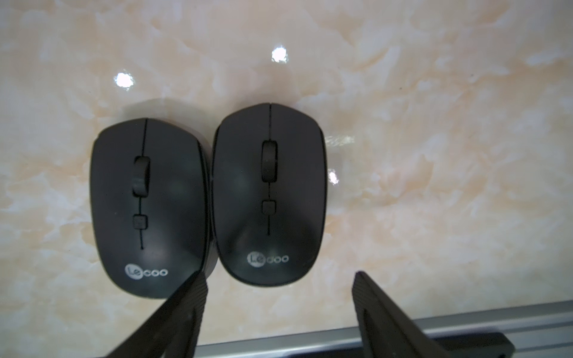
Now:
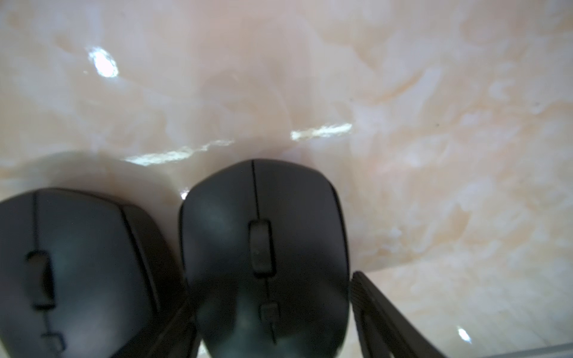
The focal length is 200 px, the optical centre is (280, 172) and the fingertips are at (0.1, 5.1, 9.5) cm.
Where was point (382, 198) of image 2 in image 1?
[363, 146]
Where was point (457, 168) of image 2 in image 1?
[419, 123]
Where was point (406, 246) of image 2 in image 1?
[385, 190]
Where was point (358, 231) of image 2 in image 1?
[346, 173]
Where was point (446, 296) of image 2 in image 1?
[422, 242]
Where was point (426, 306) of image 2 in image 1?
[404, 252]
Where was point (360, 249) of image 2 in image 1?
[347, 191]
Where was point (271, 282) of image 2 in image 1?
[272, 186]
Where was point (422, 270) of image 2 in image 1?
[399, 214]
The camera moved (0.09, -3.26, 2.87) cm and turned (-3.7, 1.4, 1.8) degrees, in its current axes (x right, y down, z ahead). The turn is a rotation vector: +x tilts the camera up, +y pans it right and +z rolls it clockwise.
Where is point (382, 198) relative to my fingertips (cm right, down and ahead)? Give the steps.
Same point in image 1: (363, 146)
Lens distortion: small
With the camera's turn undone = (363, 146) rotated by (3.7, -1.4, -1.8) degrees = (357, 131)
Shift in y = 131 - 198 = -67 px
Pixels from centre = 131 - 172 = -41 px
Depth = (focal length × move down - pixels from centre × move ahead) / shift = (200 × (-3.26) - (-41) × 2.87) / (-67) = (-652 - (-117.67)) / (-67) = -534.33 / (-67) = 8.0 cm
Right of the camera = (x - centre x) × depth / focal length = (382 - 280) × 8.0 / 200 = 4.1 cm
Down from the camera = (y - centre y) × depth / focal length = (198 - 172) × 8.0 / 200 = 1.0 cm
From the fingertips = (right, down, depth) - fingertips = (4.1, 1.0, 8.0) - (0.1, 5.1, 9.5) = (4.0, -4.1, -1.5) cm
Would the fingertips close on that exact spot? no
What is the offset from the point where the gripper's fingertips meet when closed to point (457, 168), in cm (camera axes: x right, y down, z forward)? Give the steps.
Same point in image 1: (419, 123)
Lens distortion: small
With the camera's turn undone = (419, 123) rotated by (3.7, -1.4, -1.8) degrees = (413, 106)
Shift in y = 106 - 168 = -62 px
Pixels from centre = 106 - 172 = -66 px
Depth = (focal length × move down - pixels from centre × move ahead) / shift = (200 × (-3.26) - (-66) × 2.87) / (-62) = (-652 - (-189.42)) / (-62) = -462.58 / (-62) = 7.5 cm
Right of the camera = (x - centre x) × depth / focal length = (457 - 280) × 7.5 / 200 = 6.6 cm
Down from the camera = (y - centre y) × depth / focal length = (168 - 172) × 7.5 / 200 = -0.1 cm
From the fingertips = (right, down, depth) - fingertips = (6.6, -0.1, 7.5) - (0.1, 5.1, 9.5) = (6.5, -5.2, -2.0) cm
Would the fingertips close on that exact spot? no
